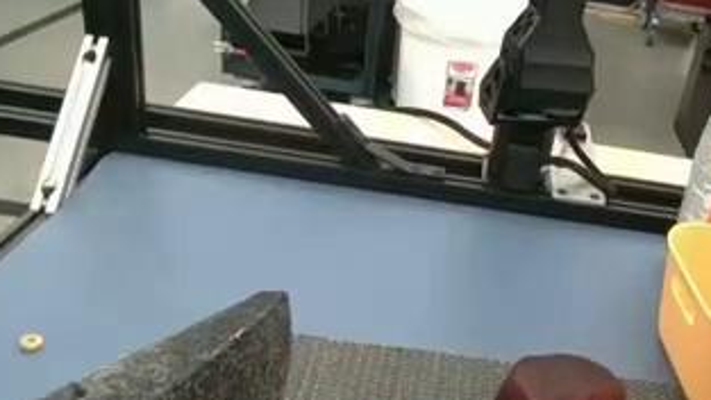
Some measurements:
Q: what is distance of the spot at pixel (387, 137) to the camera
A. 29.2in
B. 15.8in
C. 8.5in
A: A
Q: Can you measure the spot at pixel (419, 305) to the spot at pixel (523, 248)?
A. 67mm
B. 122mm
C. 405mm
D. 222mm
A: B
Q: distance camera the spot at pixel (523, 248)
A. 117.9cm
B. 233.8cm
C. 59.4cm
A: C
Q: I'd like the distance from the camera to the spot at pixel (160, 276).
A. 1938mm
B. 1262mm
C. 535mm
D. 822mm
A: C
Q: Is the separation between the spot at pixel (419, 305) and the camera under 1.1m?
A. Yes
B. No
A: A
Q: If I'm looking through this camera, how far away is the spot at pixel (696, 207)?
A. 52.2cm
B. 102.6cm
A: A
